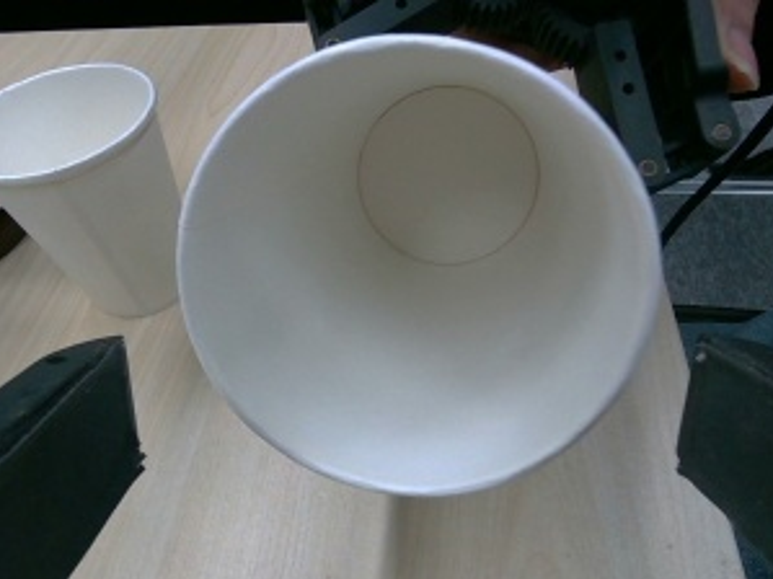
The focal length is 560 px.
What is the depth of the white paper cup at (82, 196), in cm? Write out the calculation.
True size ≈ 6.5 cm
Edge pixels: (38, 241), (157, 122)
Size in the image = √((157 − 38)² + (241 − 122)²) = 168 px
Distance = focal length × true size ÷ size in the image = 560 × 6.5 ÷ 168 = 21.7 cm
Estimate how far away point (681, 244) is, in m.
1.097
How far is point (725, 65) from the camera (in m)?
0.146
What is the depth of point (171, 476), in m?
0.212
